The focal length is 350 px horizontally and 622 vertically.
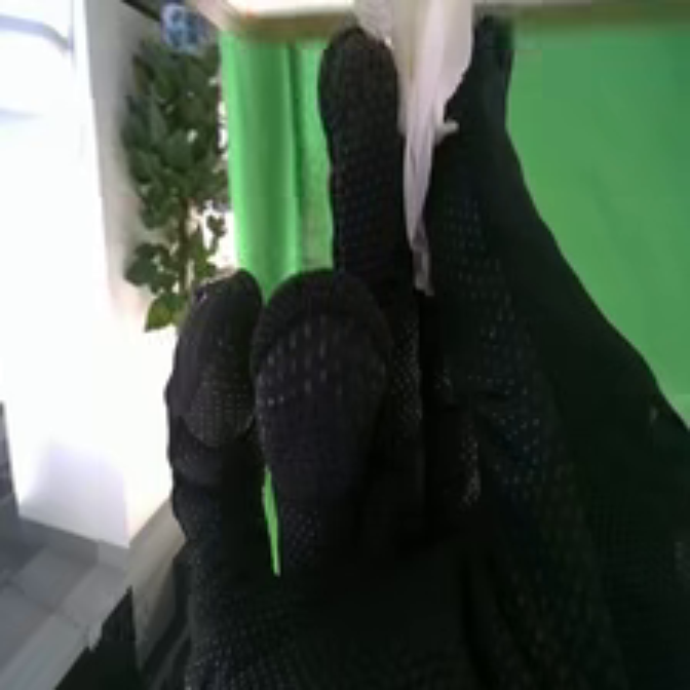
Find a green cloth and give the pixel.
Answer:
(592, 201)

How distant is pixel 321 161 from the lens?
117.0cm

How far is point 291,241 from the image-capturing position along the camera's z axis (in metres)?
1.217

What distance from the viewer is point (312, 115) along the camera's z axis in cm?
115.2

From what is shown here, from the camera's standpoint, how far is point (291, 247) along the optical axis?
122.0 centimetres

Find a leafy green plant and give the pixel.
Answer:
(170,170)
